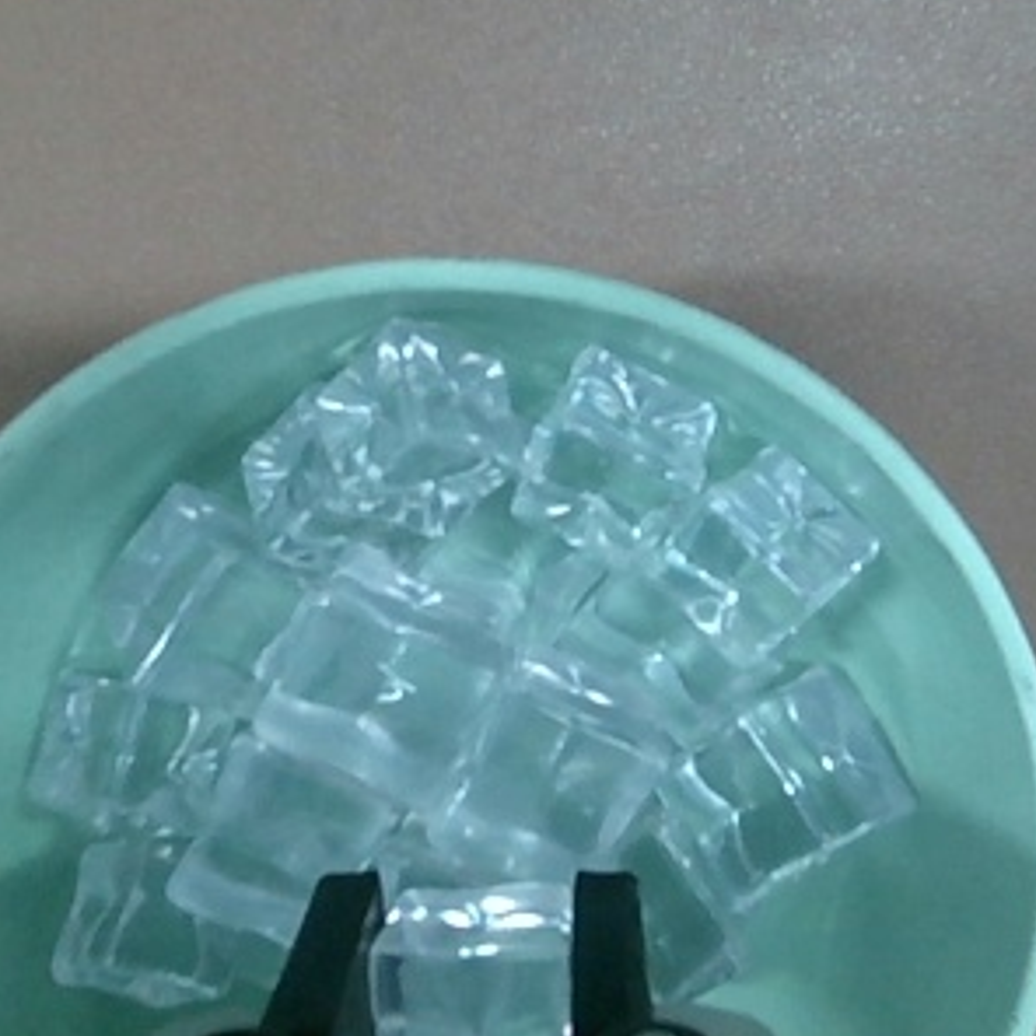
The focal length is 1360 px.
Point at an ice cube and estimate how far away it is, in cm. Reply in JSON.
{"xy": [124, 943], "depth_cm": 17.2}
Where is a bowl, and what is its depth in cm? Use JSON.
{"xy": [918, 943], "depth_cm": 16.2}
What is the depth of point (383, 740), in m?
0.168
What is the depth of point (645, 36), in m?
0.185
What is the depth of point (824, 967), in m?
0.173
